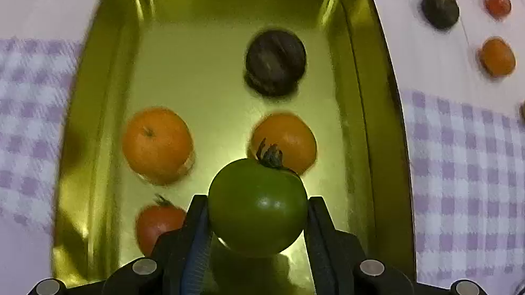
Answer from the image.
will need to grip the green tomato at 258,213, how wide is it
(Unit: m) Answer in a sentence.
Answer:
The green tomato at 258,213 is approximately 0.036 m in width.
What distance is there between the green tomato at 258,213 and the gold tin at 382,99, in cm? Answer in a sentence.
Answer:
The distance separating the green tomato at 258,213 and the gold tin at 382,99 is roughly 12.0 cm.
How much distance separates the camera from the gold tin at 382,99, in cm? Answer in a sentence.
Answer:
The gold tin at 382,99 sits 18.6 cm from the camera.
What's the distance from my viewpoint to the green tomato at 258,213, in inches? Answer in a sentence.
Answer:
From where the picture was taken, the green tomato at 258,213 is about 4.0 in away.
